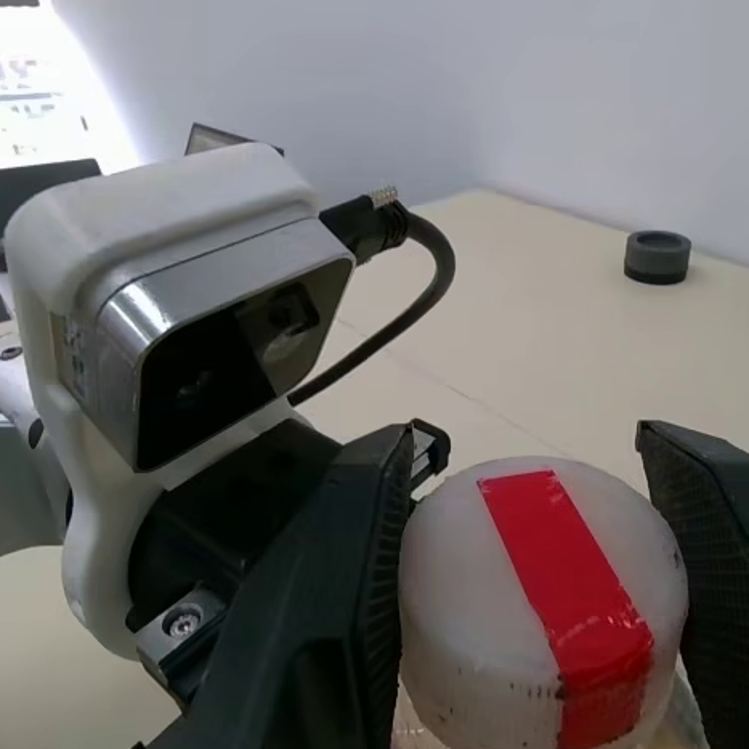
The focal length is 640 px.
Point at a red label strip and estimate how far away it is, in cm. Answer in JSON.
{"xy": [600, 640], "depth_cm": 7.0}
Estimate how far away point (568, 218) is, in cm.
77.7
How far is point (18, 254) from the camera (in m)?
0.097
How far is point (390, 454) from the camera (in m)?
0.086
